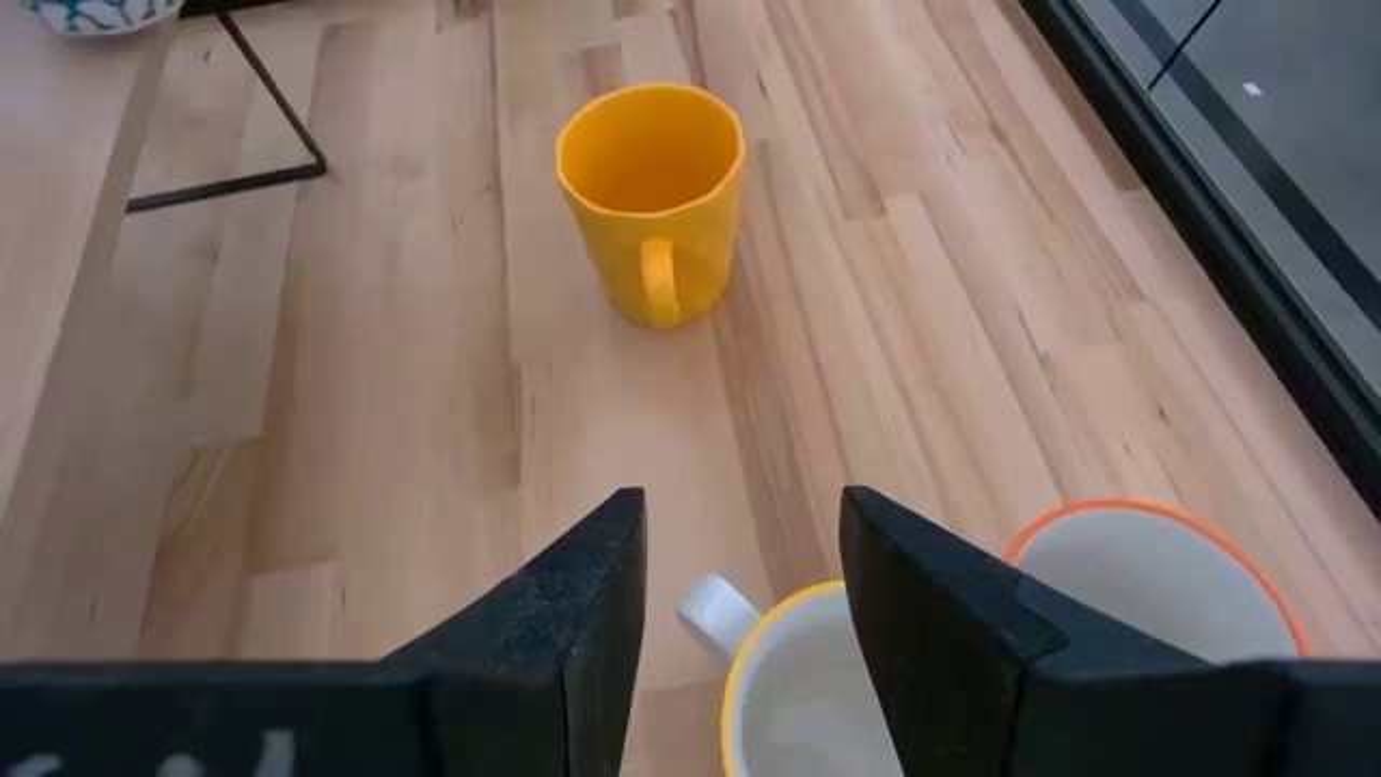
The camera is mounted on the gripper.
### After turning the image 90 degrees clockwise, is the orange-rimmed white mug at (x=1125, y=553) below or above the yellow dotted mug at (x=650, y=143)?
below

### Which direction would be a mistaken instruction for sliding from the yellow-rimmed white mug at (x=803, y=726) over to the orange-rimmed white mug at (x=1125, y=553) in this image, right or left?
left

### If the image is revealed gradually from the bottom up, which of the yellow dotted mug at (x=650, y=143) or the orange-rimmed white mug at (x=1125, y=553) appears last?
the yellow dotted mug

